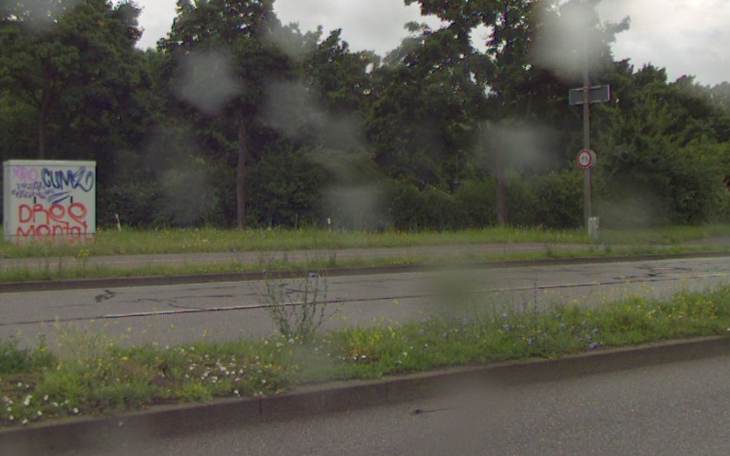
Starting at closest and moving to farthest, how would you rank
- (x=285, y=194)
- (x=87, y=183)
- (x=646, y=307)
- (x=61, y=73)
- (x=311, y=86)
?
(x=646, y=307)
(x=87, y=183)
(x=285, y=194)
(x=61, y=73)
(x=311, y=86)

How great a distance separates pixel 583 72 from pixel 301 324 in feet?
106

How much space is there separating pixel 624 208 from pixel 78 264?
3650cm

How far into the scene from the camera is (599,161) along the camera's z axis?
151 ft

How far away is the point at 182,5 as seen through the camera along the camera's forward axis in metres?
39.4

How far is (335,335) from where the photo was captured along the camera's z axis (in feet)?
21.5

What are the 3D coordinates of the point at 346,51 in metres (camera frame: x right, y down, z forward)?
(-1.26, -10.79, 55.27)

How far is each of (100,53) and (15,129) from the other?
9537 millimetres

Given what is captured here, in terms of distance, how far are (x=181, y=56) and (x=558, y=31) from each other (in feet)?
54.6

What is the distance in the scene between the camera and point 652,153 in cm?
4519

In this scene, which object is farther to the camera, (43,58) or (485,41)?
(43,58)

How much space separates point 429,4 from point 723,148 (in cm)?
1725

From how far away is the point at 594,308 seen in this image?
8.34 meters

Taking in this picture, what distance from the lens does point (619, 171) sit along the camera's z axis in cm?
4578

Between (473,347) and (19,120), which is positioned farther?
(19,120)

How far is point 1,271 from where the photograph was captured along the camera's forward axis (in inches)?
519

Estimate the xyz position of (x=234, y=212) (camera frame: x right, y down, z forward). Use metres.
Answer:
(-6.15, -0.72, 40.46)

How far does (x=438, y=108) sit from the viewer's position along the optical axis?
40964mm

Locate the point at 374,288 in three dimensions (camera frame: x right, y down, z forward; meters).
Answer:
(0.09, 0.83, 12.80)

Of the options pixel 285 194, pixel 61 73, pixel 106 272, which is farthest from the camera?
pixel 61 73

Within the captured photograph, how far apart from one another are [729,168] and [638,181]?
930 cm

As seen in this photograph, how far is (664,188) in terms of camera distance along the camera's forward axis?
46.6 metres

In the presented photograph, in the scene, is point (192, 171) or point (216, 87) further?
point (192, 171)
